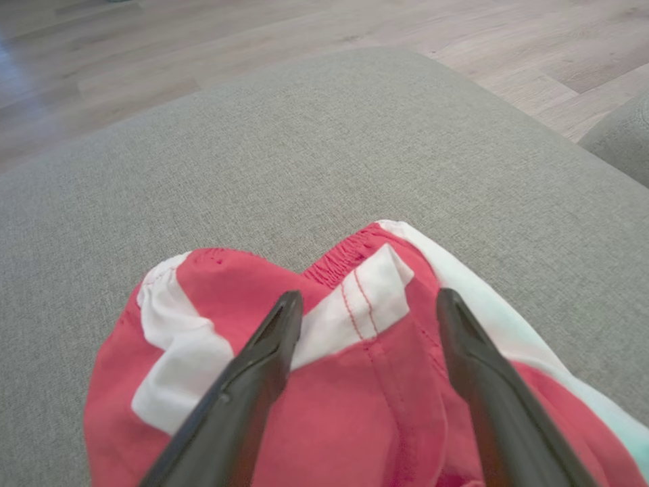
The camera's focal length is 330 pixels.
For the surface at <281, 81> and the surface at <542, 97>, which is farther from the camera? The surface at <542, 97>.
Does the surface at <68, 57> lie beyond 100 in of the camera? No.
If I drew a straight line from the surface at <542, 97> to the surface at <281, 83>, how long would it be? About 38.0 in.
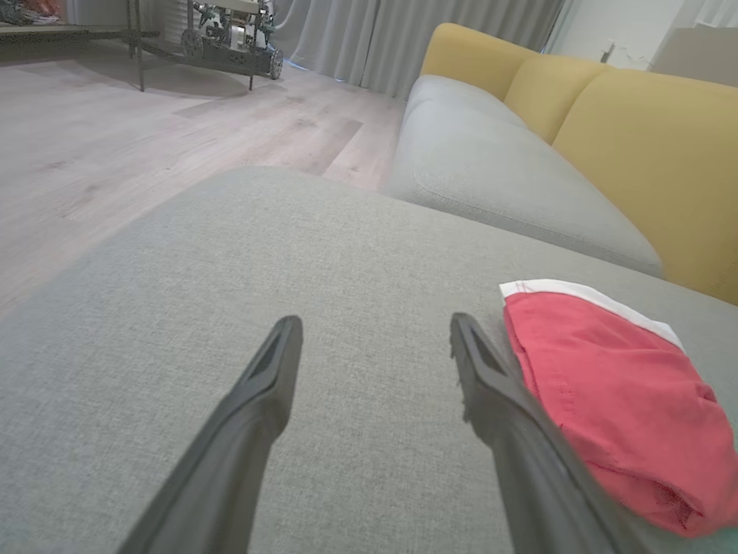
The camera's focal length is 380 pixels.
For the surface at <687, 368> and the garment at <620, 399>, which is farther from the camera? The surface at <687, 368>.
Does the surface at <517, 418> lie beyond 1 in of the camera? Yes.
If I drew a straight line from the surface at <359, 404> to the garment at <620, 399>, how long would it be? About 6.1 in.
